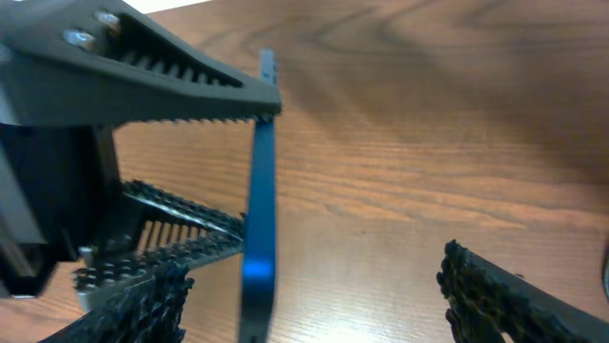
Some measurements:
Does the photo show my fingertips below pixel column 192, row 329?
no
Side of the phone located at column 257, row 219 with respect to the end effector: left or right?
left
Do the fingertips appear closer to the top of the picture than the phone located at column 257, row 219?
no
